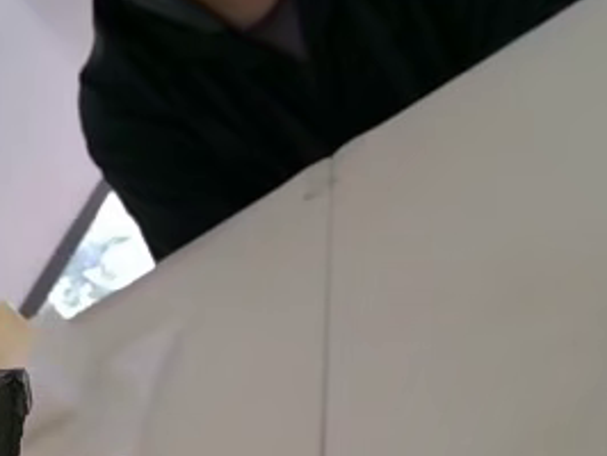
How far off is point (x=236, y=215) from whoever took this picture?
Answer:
81 centimeters from the camera.
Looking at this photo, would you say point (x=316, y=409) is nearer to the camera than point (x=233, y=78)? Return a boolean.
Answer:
true
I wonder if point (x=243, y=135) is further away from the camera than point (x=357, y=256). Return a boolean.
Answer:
true
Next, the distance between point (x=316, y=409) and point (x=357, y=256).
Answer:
Just about 15 centimeters.
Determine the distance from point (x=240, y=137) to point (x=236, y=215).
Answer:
I'd say 8 centimeters.
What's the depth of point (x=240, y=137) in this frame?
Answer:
84 centimeters from the camera.
